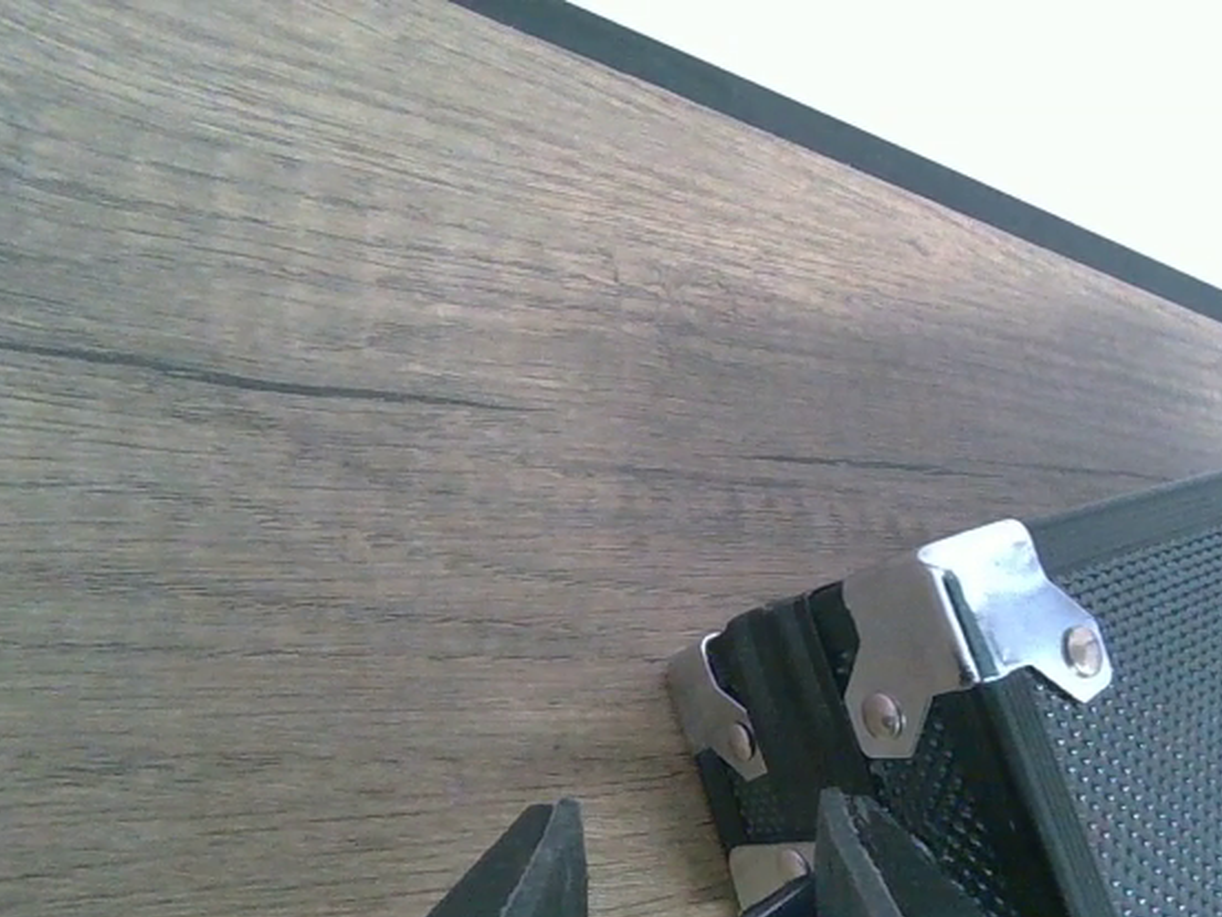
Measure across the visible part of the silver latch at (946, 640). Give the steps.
Real size ~ 2.6 cm
Edges: (853, 670), (1075, 601)
Apparent size = sqrt((1075 - 853)**2 + (670 - 601)**2) = 232 px
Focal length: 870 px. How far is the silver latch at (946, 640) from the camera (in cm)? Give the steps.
Distance = focal length * real size / apparent size = 870 * 2.6 / 232 = 9.8 cm
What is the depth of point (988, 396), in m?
0.21
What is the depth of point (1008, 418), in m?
0.21
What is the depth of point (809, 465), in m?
0.17
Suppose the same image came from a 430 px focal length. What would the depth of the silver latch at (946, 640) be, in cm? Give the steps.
Distance = focal length * real size / apparent size = 430 * 2.6 / 232 = 4.8 cm
